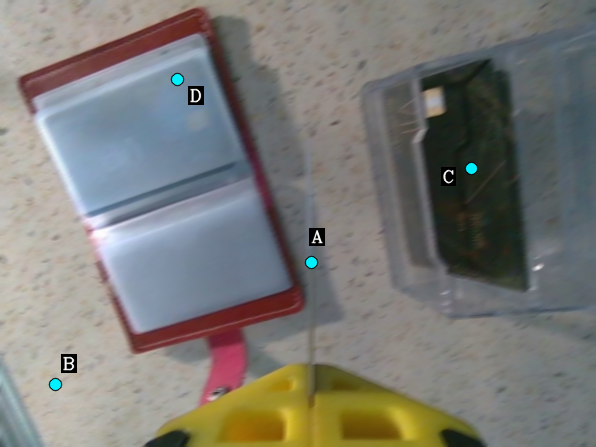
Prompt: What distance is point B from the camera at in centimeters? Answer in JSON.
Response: {"answer_cm": 25.3}

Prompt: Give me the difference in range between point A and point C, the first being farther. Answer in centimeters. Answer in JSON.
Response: {"answer_cm": 5.5}

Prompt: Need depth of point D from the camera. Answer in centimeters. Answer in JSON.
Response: {"answer_cm": 19.5}

